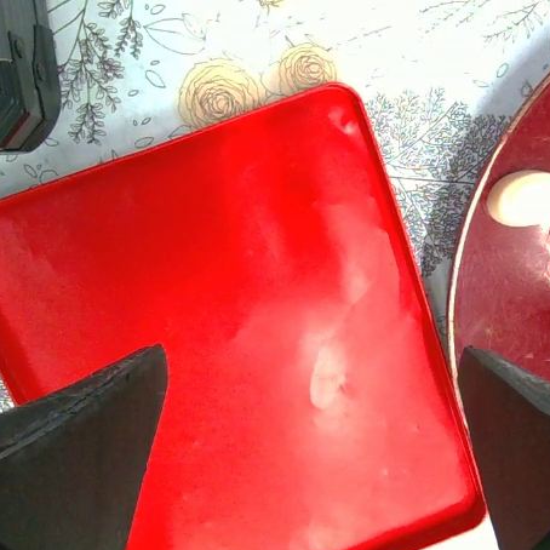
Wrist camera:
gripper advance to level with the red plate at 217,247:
95 mm.
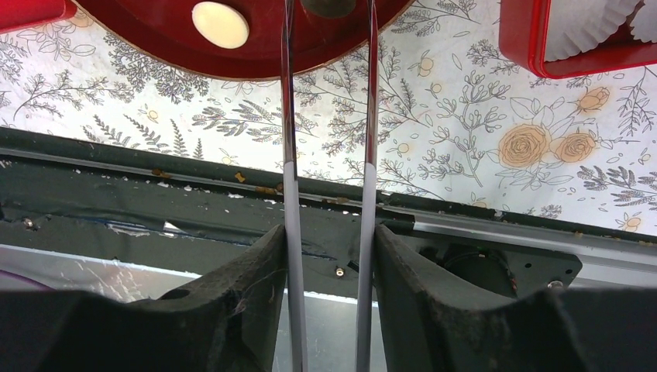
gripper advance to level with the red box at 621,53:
109 mm.
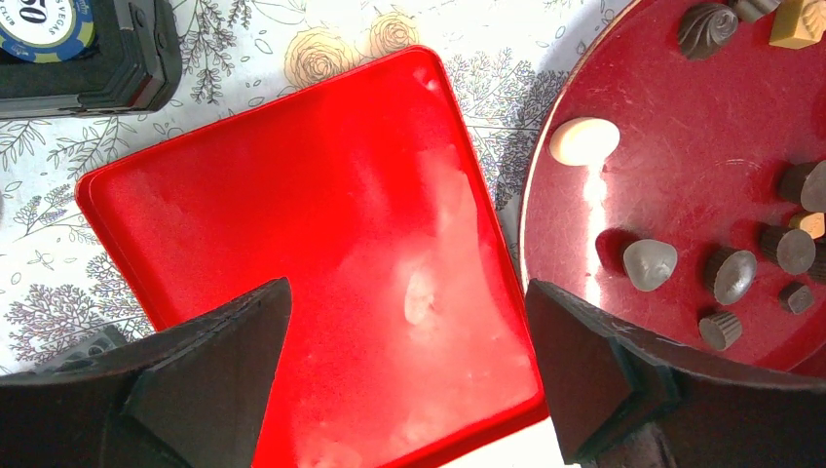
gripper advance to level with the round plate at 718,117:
139 mm.
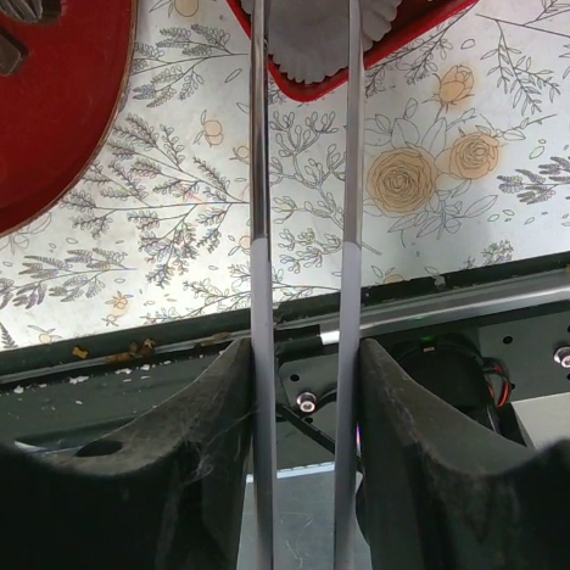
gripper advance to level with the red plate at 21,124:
164 mm.
